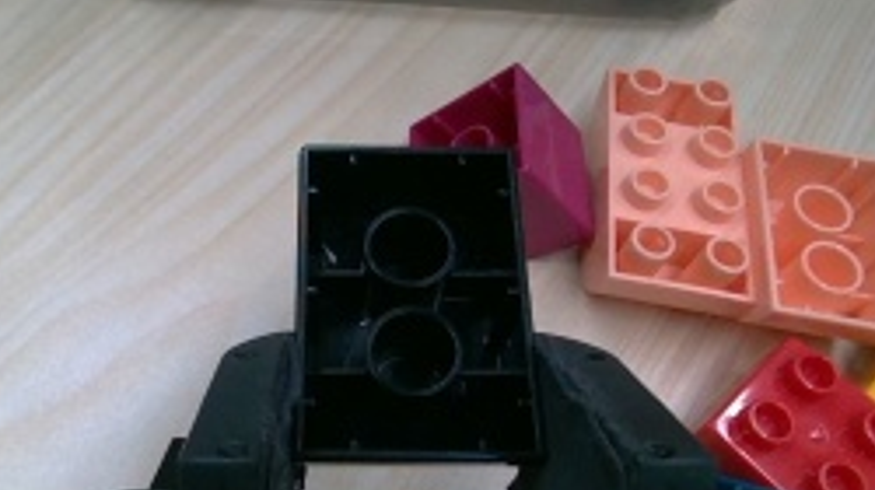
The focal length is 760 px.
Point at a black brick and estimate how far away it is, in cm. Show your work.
Location: (414, 299)
Endpoints: (299, 304), (526, 304)
Size in the image = 526 - 299 = 227 px
Physical size ≈ 3.1 cm
Depth = focal length · physical size / size in the image = 760 · 3.1 / 227 = 10.4 cm
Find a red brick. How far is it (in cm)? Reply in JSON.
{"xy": [817, 425], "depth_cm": 14.7}
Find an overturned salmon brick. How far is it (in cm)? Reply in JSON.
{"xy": [834, 246], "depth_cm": 16.5}
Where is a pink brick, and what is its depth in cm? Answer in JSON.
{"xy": [659, 194], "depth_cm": 16.7}
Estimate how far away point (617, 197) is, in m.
0.170
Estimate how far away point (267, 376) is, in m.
0.094
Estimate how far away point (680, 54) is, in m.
0.221
